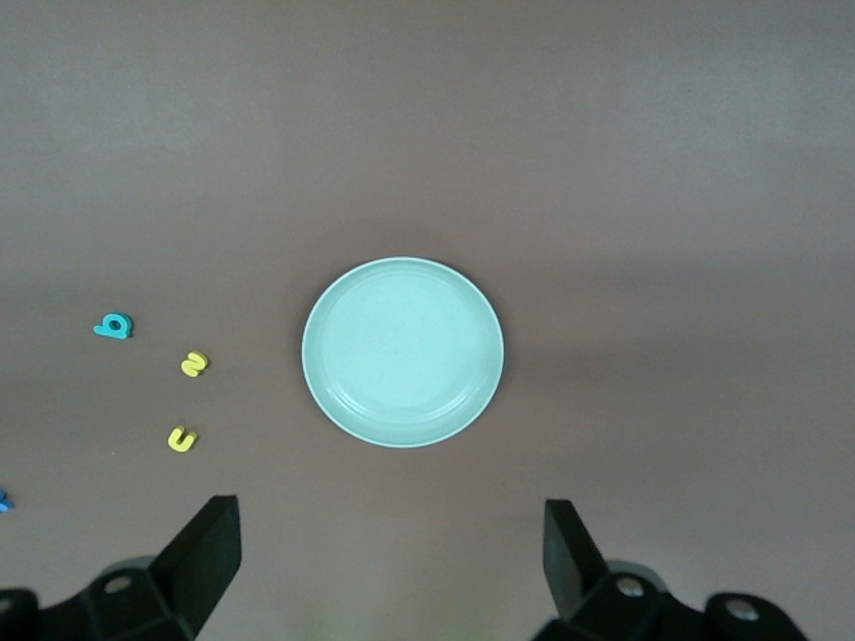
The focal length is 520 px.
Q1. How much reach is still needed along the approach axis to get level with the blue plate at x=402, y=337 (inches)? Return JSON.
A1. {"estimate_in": 14.4}

